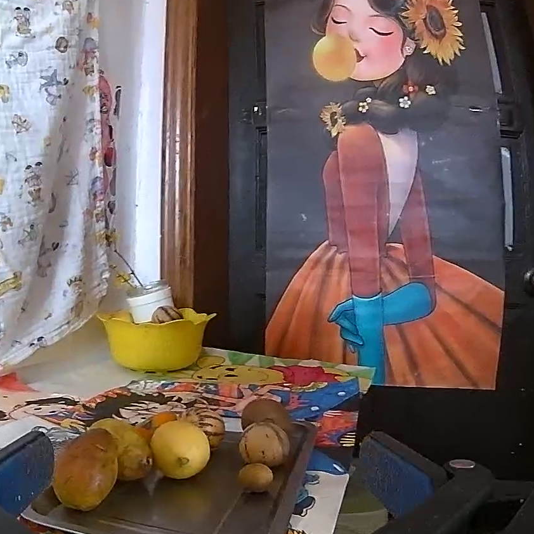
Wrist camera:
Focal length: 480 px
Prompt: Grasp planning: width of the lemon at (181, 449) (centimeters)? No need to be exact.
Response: Probably around 5 cm.

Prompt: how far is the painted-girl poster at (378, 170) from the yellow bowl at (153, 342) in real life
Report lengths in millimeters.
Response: Just about 684 mm.

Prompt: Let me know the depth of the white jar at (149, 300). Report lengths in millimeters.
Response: Depth: 837 mm.

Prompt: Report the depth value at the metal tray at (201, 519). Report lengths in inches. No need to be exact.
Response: That's 14 in.

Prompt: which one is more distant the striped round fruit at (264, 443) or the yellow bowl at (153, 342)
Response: The more distant is the yellow bowl.

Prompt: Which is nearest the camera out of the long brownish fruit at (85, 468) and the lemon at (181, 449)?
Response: Pretty sure it's the long brownish fruit.

